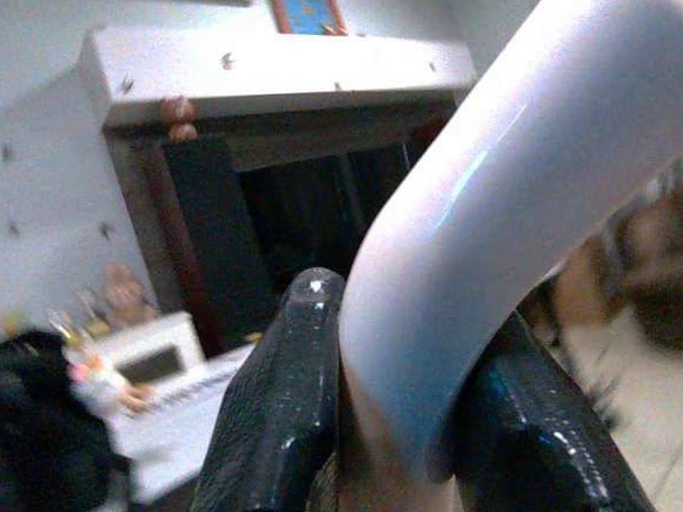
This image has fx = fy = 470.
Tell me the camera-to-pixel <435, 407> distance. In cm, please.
6.4
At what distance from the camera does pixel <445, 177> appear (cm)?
6.1
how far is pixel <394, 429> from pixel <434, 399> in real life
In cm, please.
0.7
